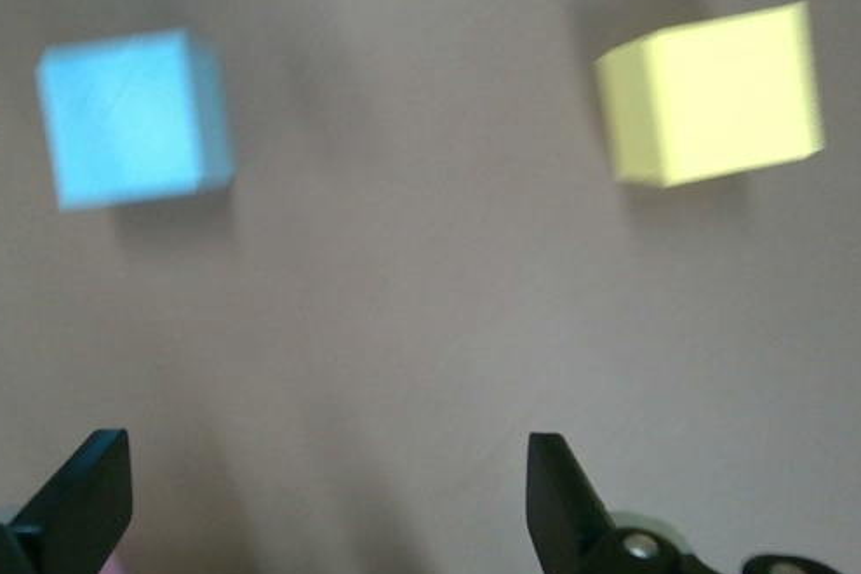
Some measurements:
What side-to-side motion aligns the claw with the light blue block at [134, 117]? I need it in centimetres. left 8.7 cm
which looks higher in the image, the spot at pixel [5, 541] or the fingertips the fingertips
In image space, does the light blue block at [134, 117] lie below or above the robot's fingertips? above
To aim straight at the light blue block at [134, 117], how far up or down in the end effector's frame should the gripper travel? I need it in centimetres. up 9.3 cm
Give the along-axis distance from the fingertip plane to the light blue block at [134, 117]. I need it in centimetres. 12.0 cm
